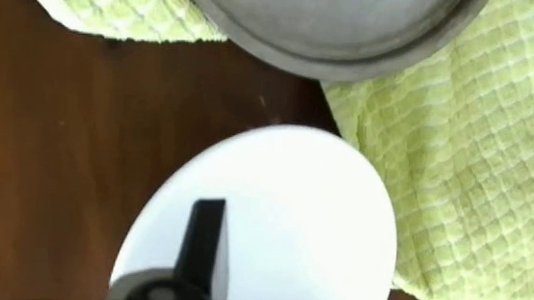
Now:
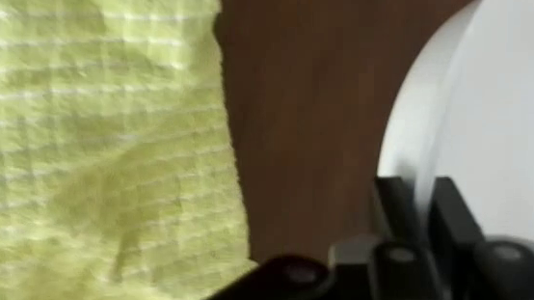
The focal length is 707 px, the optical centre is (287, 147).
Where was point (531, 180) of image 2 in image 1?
out of view
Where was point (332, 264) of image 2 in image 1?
on the gripper
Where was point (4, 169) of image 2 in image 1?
out of view
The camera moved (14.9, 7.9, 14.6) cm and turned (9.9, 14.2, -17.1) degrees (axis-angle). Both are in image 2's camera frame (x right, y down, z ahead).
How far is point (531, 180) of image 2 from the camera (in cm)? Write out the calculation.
Same point in image 1: out of view, so can't triangulate
Depth ≈ 23.3 cm
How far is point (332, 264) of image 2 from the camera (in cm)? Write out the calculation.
Same point in image 1: it moves with the camera, so can't triangulate
Depth ≈ 13.4 cm
